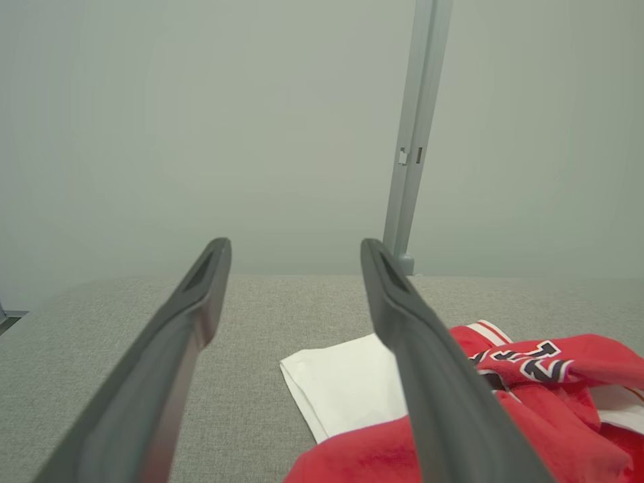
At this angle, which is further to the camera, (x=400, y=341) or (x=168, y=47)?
(x=168, y=47)

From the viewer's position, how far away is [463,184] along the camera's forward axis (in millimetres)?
751

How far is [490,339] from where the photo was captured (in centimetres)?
31.8

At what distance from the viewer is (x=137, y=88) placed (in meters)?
0.57

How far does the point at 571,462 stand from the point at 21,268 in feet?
3.24

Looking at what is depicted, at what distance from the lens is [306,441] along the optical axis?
24.0cm

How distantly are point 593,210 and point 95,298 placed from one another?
1.02 meters

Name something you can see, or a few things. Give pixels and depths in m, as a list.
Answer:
- garment (561, 389): 0.218 m

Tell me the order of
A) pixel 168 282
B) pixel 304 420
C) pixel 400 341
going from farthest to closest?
pixel 168 282 → pixel 304 420 → pixel 400 341

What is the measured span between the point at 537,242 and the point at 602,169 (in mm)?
206

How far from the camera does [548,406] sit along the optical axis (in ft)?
0.67

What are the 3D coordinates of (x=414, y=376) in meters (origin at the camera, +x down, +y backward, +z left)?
(0.029, -0.073, -0.020)

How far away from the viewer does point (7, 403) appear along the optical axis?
0.24m

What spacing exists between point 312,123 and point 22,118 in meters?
0.58

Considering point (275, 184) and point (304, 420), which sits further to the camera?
point (275, 184)

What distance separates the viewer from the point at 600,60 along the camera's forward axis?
2.197 feet

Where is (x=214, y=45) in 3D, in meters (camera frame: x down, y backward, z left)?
(-0.360, -0.566, 0.196)

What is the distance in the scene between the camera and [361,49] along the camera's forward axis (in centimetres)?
60.4
